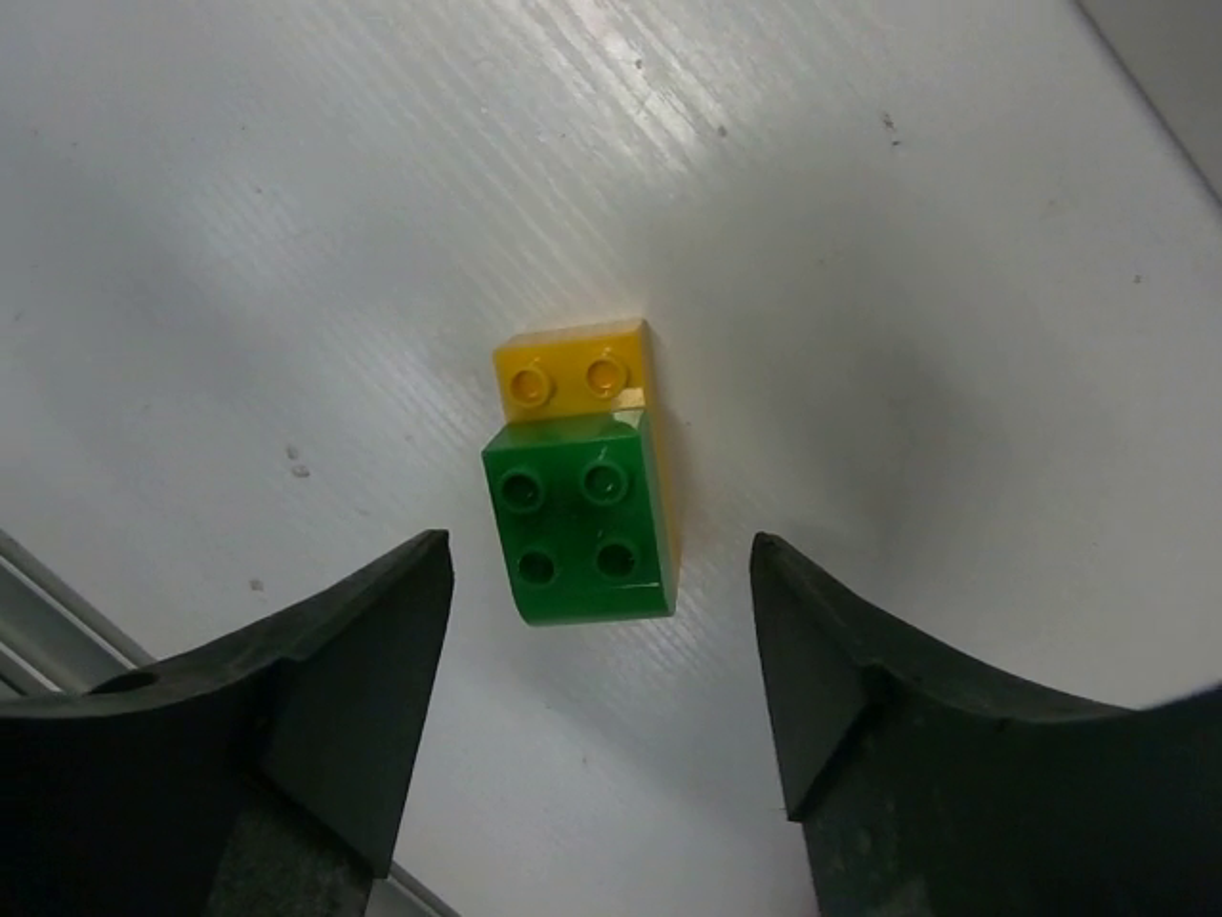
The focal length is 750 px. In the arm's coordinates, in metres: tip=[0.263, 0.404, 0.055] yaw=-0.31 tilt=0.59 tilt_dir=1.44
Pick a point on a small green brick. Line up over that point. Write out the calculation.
Small green brick: pixel (575, 491)
Where the gripper would land: (598, 549)
Gap right in the image ≈ -0.004 m
Gap up in the image ≈ 0.012 m
Image right, in the arm's axes = (cos(yaw), sin(yaw)) = (cos(-0.31), sin(-0.31)) = (0.952, -0.305)
Image up, in the arm's axes = (-sin(yaw), cos(yaw)) = (0.305, 0.952)
Move = gap right * image right + gap up * image up = -0.004 * (0.952, -0.305) + 0.012 * (0.305, 0.952) = (0.000, 0.013) m
Goal = tip + move = (0.263, 0.404) + (0.000, 0.013) = (0.263, 0.417) m
Length of the move = sqrt(0.000^2 + 0.013^2) = 0.013 m
Lined up before the move (within 0.02 m)? 0.013 < 0.02, so yes
